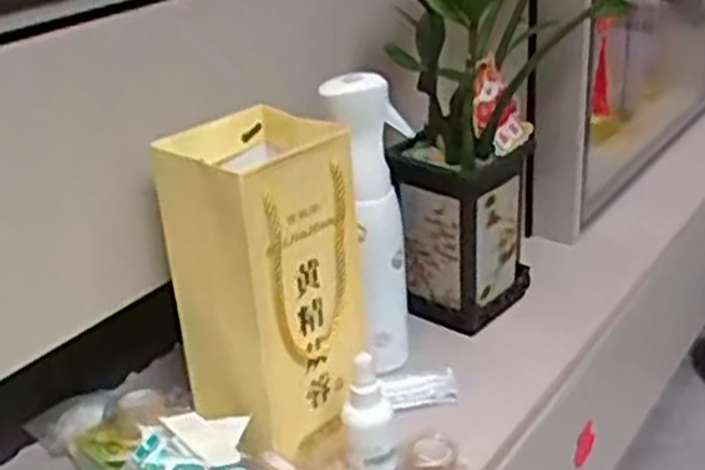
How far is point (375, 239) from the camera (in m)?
0.80
